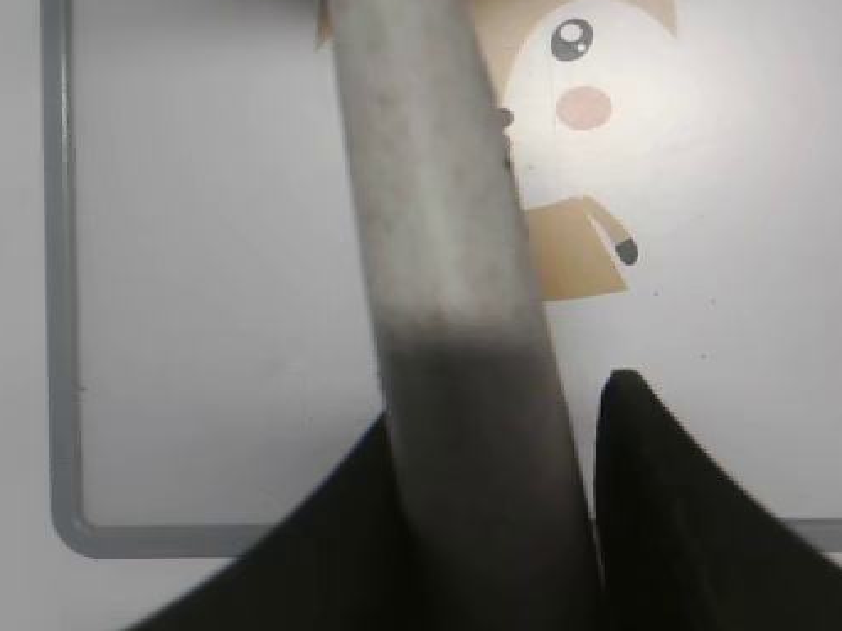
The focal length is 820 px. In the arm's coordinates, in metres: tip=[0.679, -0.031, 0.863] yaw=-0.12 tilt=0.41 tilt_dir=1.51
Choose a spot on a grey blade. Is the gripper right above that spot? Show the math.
Grey blade: pixel (443, 263)
Spot straight below the gripper: (523, 438)
Gap right in the image ≈ -0.008 m
Gap up in the image ≈ 0.026 m
Image right, in the arm's axes = (cos(yaw), sin(yaw)) = (cos(-0.12), sin(-0.12)) = (0.993, -0.120)
Image up, in the arm's axes = (-sin(yaw), cos(yaw)) = (0.120, 0.993)
Move = gap right × image right + gap up × image up = -0.008 × (0.993, -0.120) + 0.026 × (0.120, 0.993) = (-0.005, 0.027) m
Target = tip + move = (0.679, -0.031) + (-0.005, 0.027) = (0.674, -0.004) m
Length of the move = √((-0.005)² + 0.027²) = 0.027 m
Lined up (within 0.02 m)? 0.027 ≥ 0.02, so no
